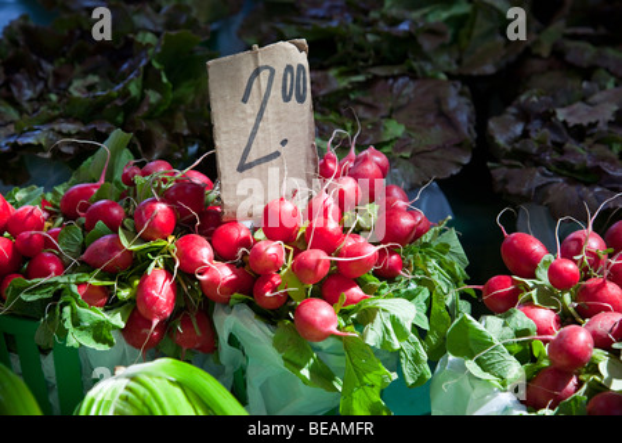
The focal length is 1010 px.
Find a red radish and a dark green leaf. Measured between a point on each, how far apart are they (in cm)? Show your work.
Red radish: at (317, 320), depth ~ 73.7 cm
Dark green leaf: at (303, 359), depth ~ 75.4 cm
Offset in the image plane ~ 3.2 cm
Depth offset = 75.4 - 73.7 = 1.7 cm
Total distance = sqrt(offset in the image plane**2 + depth offset**2) = sqrt(3.2**2 + 1.7**2) = 3.6 cm
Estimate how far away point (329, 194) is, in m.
0.81
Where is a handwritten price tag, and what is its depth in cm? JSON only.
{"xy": [263, 126], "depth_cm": 78.8}
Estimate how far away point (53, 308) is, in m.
0.79
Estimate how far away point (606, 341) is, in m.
0.74
